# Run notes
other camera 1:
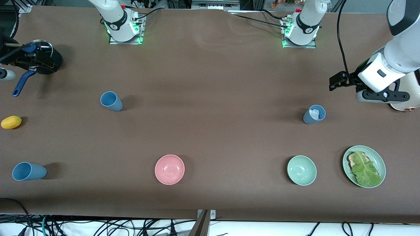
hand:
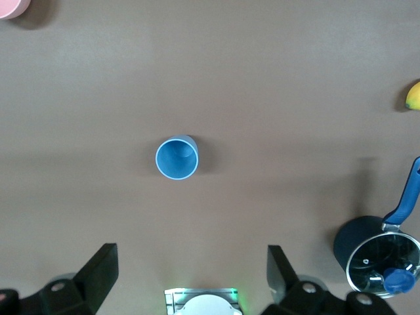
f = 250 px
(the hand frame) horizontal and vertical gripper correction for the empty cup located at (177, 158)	6.2 cm left; 1.3 cm up.
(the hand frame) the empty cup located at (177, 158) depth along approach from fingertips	40.4 cm.
